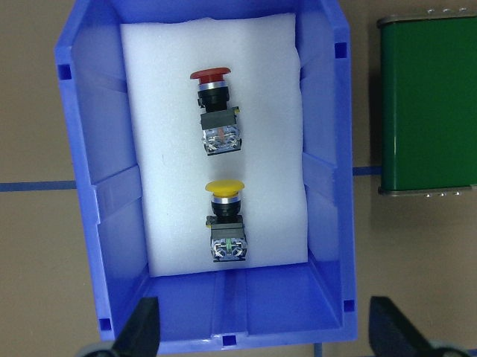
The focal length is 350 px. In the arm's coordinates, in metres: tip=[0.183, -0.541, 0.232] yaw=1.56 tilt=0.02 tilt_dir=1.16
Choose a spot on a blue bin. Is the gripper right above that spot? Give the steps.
Blue bin: pixel (297, 303)
Going straight down, the gripper lands at: (249, 210)
Error right in the image: about 0.038 m
Error up in the image: about -0.070 m
Image right, in the arm's axes = (cos(yaw), sin(yaw)) = (cos(1.56), sin(1.56)) = (0.011, 1.000)
Image up, in the arm's axes = (-sin(yaw), cos(yaw)) = (-1.000, 0.011)
Move = error right * image right + error up * image up = 0.038 * (0.011, 1.000) + (-0.070) * (-1.000, 0.011) = (0.070, 0.037) m
New position = tip + move = (0.183, -0.541) + (0.070, 0.037) = (0.253, -0.504) m
Distance to move = sqrt(0.070^2 + 0.037^2) = 0.079 m
Lined up (within 0.02 m)? 0.079 >= 0.02, so no
